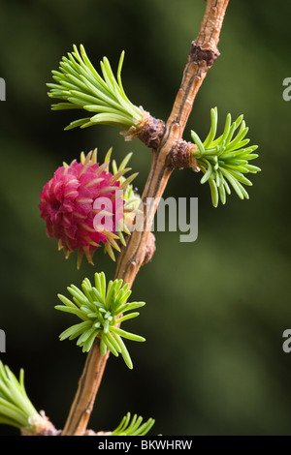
The width of the pink larch cone is 0.5 inches.
The longest visible dimension of the green needle cluster seen at <225, 159> is 0.5 inches.
From the lens, the pink larch cone is about 5.0 inches away.
From one end to the other, the pink larch cone is roughly 0.6 inches.
The green needle cluster seen at <225, 159> lies at roughly 5.1 inches from the camera.
